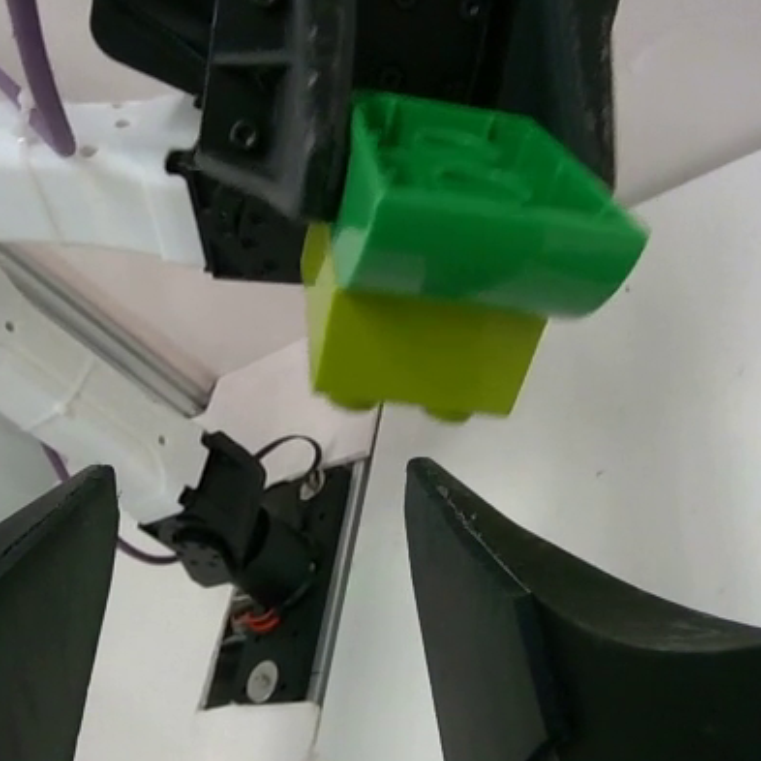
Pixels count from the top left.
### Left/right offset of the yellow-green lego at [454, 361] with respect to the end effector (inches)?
Right 1.1 inches.

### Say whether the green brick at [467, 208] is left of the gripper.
No.

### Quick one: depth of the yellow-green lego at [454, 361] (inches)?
4.4 inches.

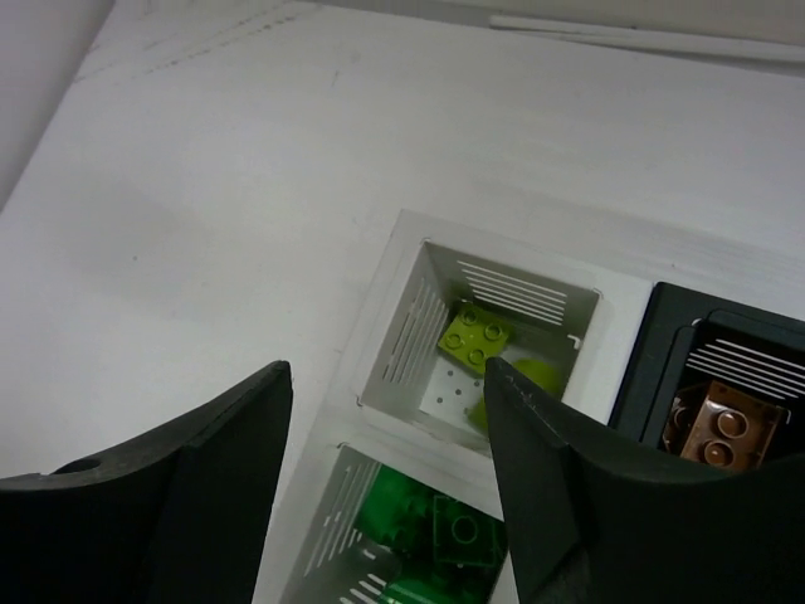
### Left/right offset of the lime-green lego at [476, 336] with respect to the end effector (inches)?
Right 1.8 inches.

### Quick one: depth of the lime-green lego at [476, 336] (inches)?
11.2 inches.

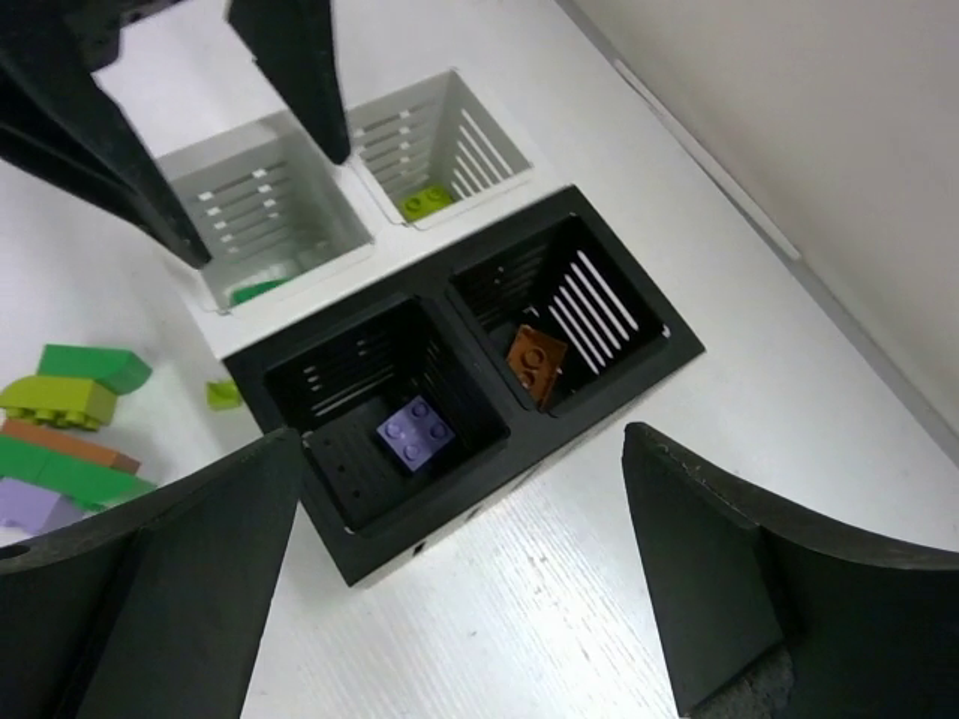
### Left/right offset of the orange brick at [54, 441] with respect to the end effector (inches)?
Left 8.9 inches.

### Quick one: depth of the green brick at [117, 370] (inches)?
13.2 inches.

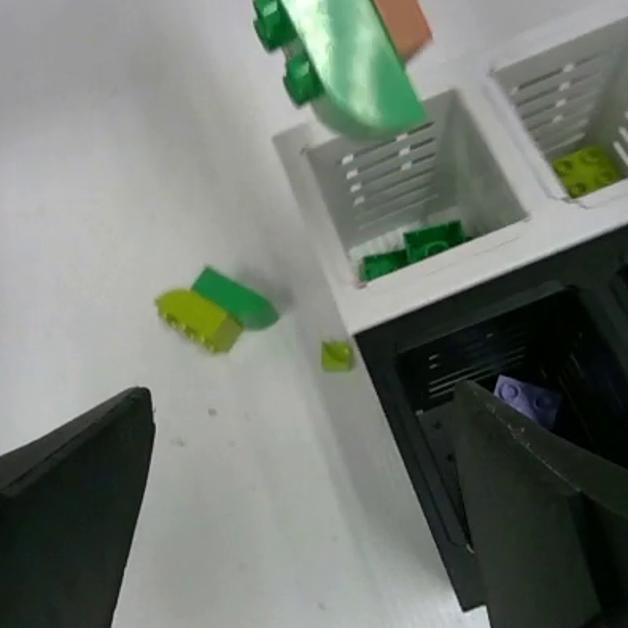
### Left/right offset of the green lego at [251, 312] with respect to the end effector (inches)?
Left 1.5 inches.

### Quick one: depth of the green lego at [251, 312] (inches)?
14.8 inches.

